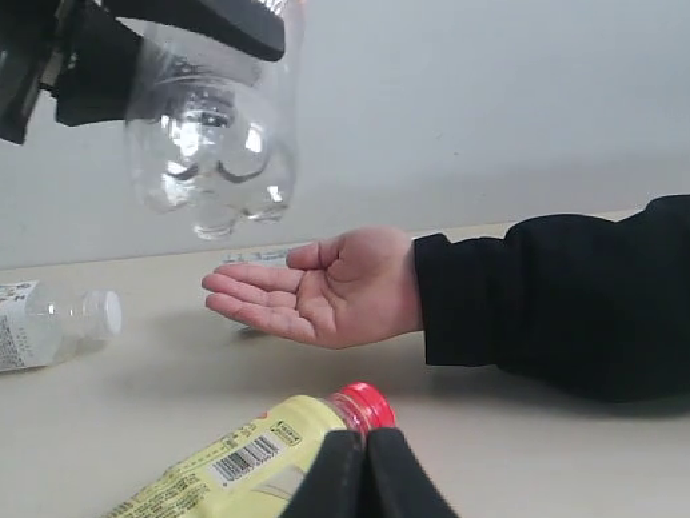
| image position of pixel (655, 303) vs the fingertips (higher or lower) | higher |
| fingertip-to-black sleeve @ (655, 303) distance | 0.28 m |
